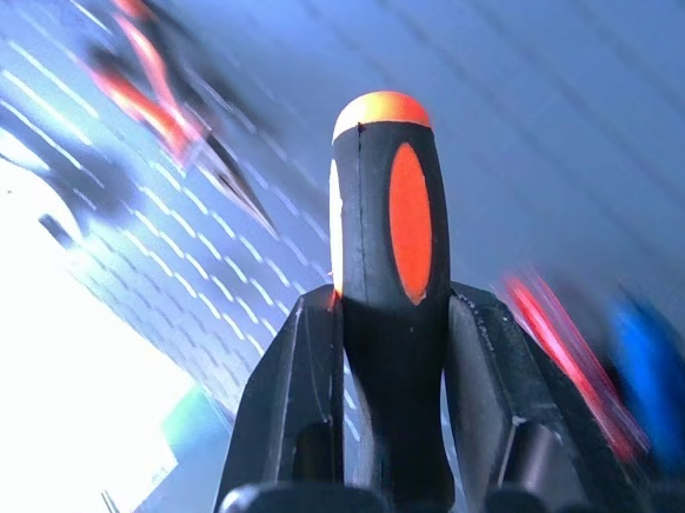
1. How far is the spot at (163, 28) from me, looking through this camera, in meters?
Around 0.272 m.
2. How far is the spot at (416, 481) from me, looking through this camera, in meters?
Around 0.085 m.
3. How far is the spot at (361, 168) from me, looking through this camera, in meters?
Around 0.090 m.
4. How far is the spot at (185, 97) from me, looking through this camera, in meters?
Around 0.289 m.
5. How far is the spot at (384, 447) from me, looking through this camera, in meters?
Around 0.088 m.
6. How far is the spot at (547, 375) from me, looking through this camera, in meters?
Around 0.069 m.
